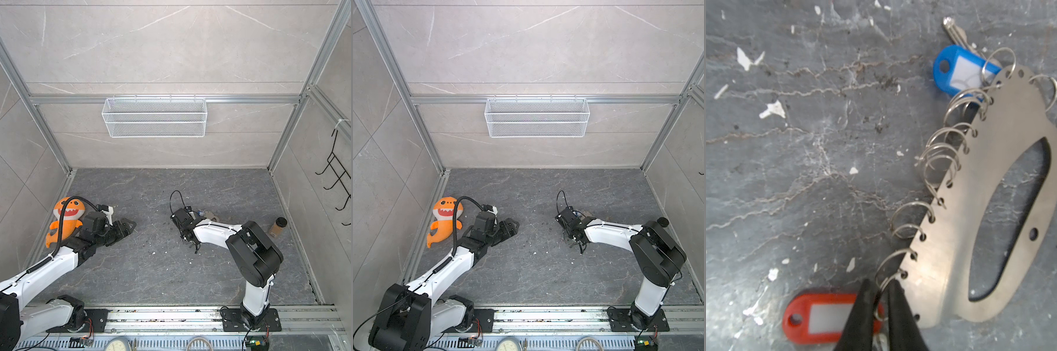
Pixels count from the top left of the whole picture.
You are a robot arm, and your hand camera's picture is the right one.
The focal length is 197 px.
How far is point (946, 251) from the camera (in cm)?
10.7
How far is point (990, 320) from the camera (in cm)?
12.1
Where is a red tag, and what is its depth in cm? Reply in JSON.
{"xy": [822, 318], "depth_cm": 9.8}
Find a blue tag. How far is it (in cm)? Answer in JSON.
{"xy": [963, 70], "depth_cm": 10.7}
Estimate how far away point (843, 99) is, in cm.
10.1
